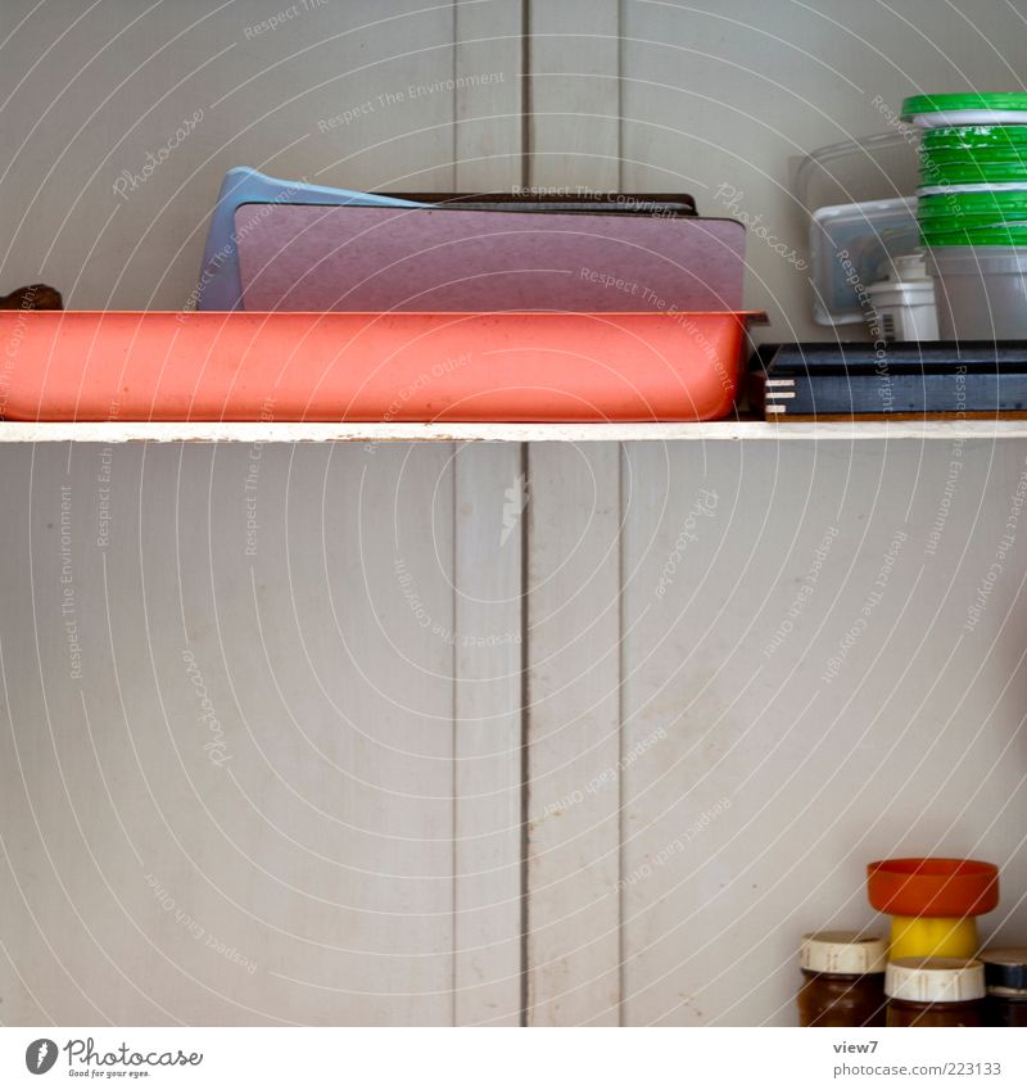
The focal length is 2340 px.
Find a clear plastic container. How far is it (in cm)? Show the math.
Pixel: (856, 253)
Endpoints: (815, 320), (900, 197)
Apparent span = sqrt((900 - 815)^2 + (320 - 197)^2) = 150 px
Actual span ≈ 9.0 cm
Depth = focal length * actual span / apparent span = 2340 * 9.0 / 150 = 140.4 cm
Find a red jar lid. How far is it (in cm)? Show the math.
Pixel: (933, 886)
Endpoints: (867, 885), (998, 889)
Apparent span = sqrt((998 - 867)^2 + (889 - 885)^2) = 131 px
Actual span ≈ 7.5 cm
Depth = focal length * actual span / apparent span = 2340 * 7.5 / 131 = 134.0 cm
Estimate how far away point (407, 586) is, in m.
1.44
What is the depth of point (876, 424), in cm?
120.9
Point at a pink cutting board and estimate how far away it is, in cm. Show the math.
Pixel: (482, 258)
Endpoints: (239, 254), (740, 266)
Apparent span = sqrt((740 - 239)^2 + (266 - 254)^2) = 501 px
Actual span ≈ 26.6 cm
Depth = focal length * actual span / apparent span = 2340 * 26.6 / 501 = 124.2 cm
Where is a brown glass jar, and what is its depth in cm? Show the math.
Pixel: (935, 991)
Endpoints: (885, 990), (983, 993)
Apparent span = sqrt((983 - 885)^2 + (993 - 990)^2) = 98 px
Actual span ≈ 5.5 cm
Depth = focal length * actual span / apparent span = 2340 * 5.5 / 98 = 131.3 cm
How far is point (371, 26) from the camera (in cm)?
144.3
